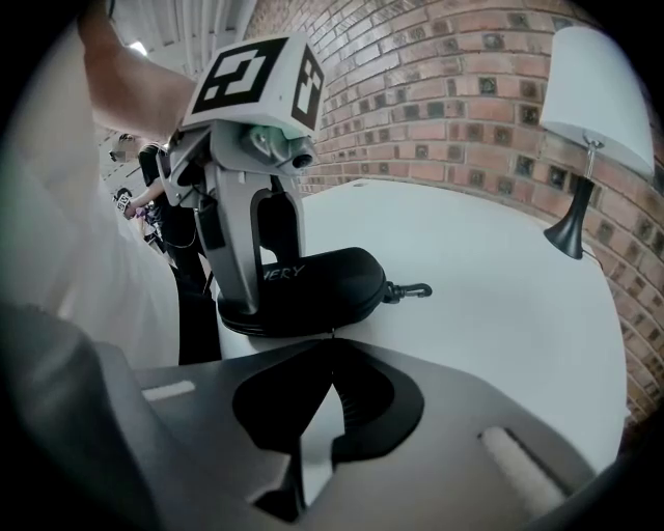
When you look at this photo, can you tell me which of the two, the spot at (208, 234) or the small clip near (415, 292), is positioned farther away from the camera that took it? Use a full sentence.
Between the small clip near (415, 292) and the spot at (208, 234), the one that lies farther from the camera is the small clip near (415, 292).
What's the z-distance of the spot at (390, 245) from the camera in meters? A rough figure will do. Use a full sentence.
The range from the camera to the spot at (390, 245) is 0.23 meters.
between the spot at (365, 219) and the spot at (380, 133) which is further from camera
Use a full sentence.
Of the two, the spot at (365, 219) and the spot at (380, 133), the farther is the spot at (380, 133).
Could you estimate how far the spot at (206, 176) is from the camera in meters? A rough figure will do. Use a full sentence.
The estimated depth of the spot at (206, 176) from the camera is 0.07 meters.
